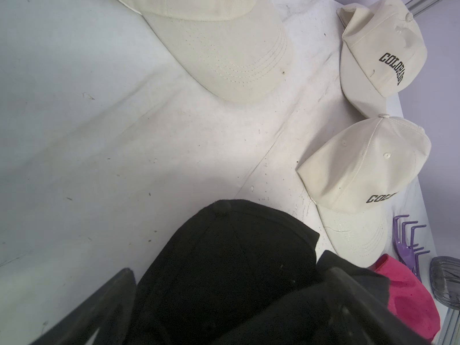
<question>What's the range from the camera to the pink cap?</question>
<answer>28.2 centimeters.</answer>
<question>For the fingers to point straight at the pink cap, how much horizontal and vertical travel is needed?</question>
<answer>Right: 26.4 centimeters and down: 20.6 centimeters.</answer>
